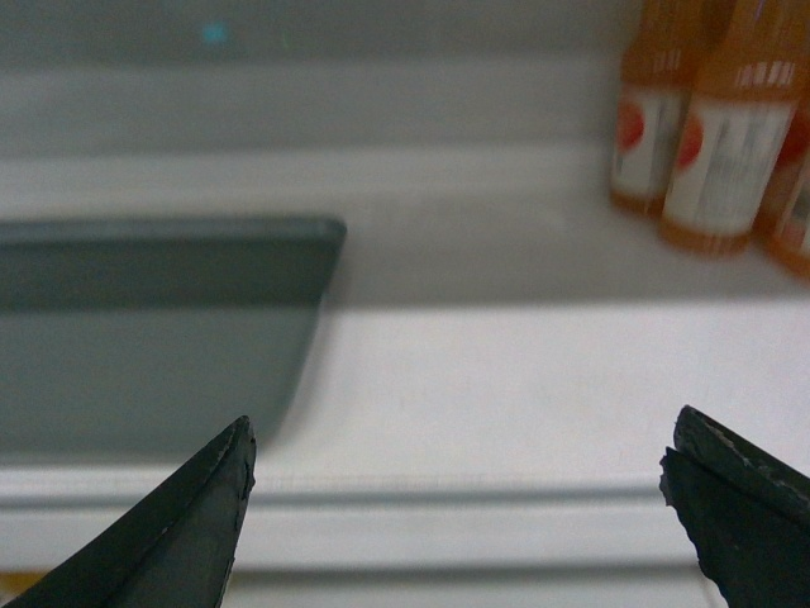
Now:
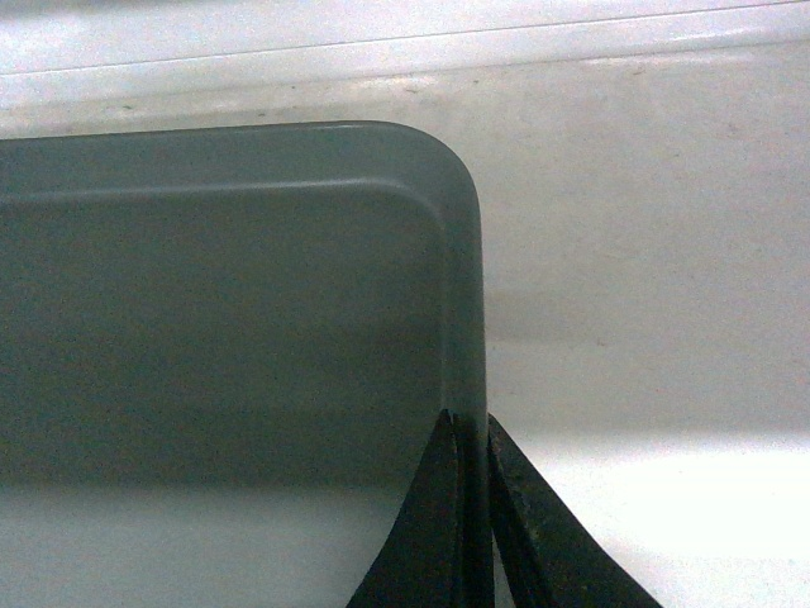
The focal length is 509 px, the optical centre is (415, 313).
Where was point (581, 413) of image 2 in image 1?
[386, 307]
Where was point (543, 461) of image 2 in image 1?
[363, 319]
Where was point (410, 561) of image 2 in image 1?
on the gripper
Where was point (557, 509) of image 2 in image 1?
on the gripper
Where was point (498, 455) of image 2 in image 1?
on the gripper
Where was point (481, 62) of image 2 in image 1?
[367, 191]
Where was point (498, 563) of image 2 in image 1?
on the gripper
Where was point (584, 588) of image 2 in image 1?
on the gripper
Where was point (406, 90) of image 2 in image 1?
[324, 201]
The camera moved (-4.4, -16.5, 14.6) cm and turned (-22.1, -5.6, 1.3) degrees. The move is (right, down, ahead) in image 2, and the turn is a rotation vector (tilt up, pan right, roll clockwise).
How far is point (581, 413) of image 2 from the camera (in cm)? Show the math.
In image 1: (386, 307)
Lens distortion: small
Without the rotation = (386, 307) rotated by (22.1, 5.6, -1.3) degrees = (434, 99)
Parallax in y = 99 − 413 = -314 px
Pixels from centre = 99 − 313 = -214 px
Depth = (focal length × move down − pixels from centre × move ahead) ÷ parallax = (509 × (-16.5) − (-214) × 14.6) ÷ (-314) = (-8398.5 − (-3124.4)) ÷ (-314) = -5274.1 ÷ (-314) = 16.8 cm
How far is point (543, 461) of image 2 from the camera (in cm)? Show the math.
In image 1: (363, 319)
Lens distortion: small
Without the rotation = (363, 319) rotated by (22.1, 5.6, -1.3) degrees = (409, 114)
Parallax in y = 114 − 461 = -347 px
Pixels from centre = 114 − 313 = -199 px
Depth = (focal length × move down − pixels from centre × move ahead) ÷ parallax = (509 × (-16.5) − (-199) × 14.6) ÷ (-347) = (-8398.5 − (-2905.4)) ÷ (-347) = -5493.1 ÷ (-347) = 15.8 cm
